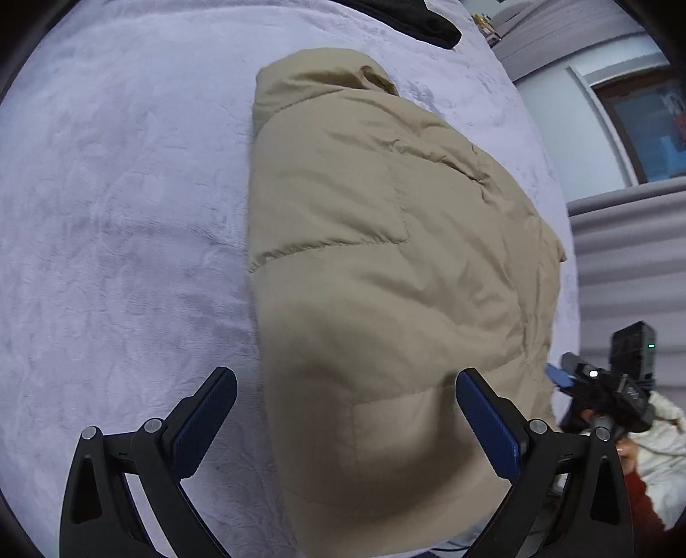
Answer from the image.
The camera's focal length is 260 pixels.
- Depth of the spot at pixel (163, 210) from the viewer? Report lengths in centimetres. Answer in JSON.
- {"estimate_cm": 13.8}
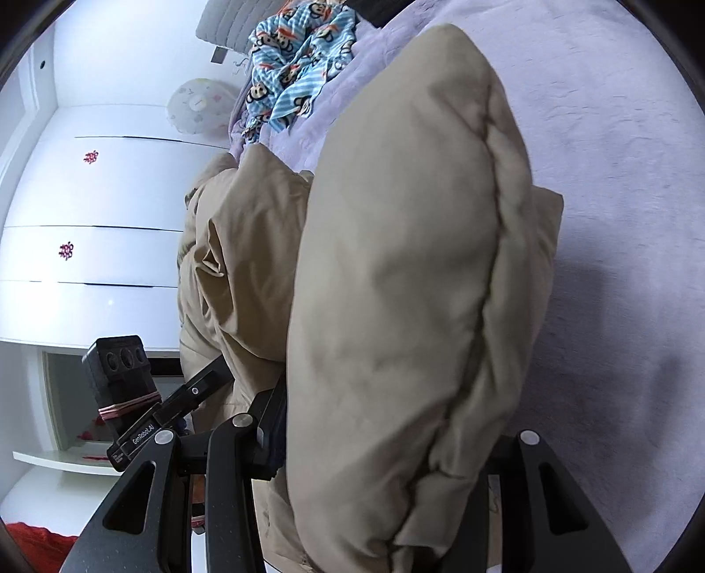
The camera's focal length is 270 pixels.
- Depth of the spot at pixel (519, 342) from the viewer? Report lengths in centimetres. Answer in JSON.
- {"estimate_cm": 5.6}
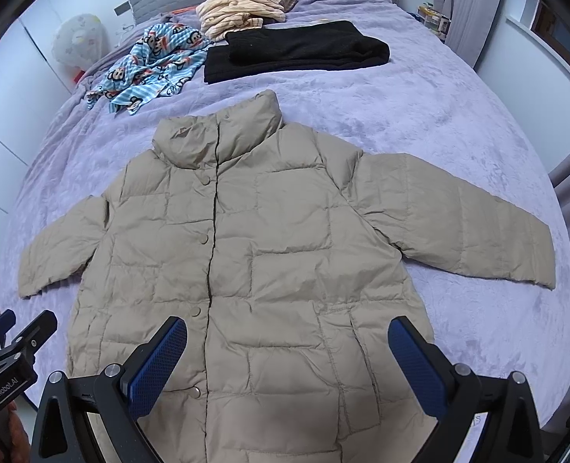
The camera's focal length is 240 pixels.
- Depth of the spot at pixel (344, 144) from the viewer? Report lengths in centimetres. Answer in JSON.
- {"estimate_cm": 35.0}
